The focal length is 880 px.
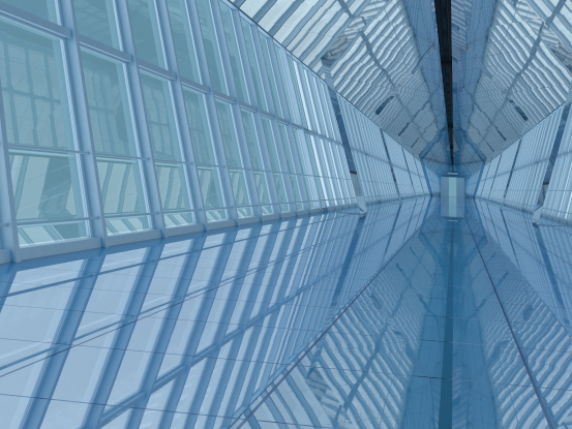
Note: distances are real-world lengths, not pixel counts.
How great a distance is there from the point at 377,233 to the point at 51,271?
9110mm

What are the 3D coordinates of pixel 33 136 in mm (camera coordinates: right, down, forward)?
(-9242, -2753, 33320)

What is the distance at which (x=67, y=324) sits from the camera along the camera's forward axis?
501 cm

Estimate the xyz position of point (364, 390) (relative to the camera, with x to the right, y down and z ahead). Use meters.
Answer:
(0.31, 0.64, 3.86)

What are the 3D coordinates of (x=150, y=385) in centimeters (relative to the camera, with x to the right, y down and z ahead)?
(-51, 60, 375)

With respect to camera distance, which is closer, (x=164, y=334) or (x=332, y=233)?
(x=164, y=334)

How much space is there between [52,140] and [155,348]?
29190mm

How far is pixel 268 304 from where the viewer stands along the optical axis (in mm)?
6179

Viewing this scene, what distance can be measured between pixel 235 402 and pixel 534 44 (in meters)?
17.3

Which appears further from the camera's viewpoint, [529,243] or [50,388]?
[529,243]

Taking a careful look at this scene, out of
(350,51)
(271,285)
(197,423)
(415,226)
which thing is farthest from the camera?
(350,51)

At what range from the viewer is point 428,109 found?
34599 millimetres

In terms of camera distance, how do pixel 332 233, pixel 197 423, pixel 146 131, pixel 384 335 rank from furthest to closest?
pixel 332 233
pixel 146 131
pixel 384 335
pixel 197 423

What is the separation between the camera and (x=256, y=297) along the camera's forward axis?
6.51 metres

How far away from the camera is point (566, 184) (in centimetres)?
2491

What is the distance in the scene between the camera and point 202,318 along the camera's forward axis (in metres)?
5.43

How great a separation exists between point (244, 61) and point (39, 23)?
10.9 m

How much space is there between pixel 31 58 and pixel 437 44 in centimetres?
2132

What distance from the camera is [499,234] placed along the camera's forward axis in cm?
1799

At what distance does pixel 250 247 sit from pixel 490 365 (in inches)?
261

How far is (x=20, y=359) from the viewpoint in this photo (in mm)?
4085

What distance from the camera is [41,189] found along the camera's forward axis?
3251 centimetres

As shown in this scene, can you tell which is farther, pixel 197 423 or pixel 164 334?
pixel 164 334
